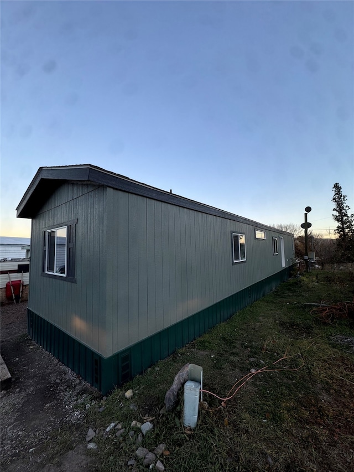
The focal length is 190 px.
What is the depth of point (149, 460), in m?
1.69
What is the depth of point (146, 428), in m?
1.99
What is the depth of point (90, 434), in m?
2.00
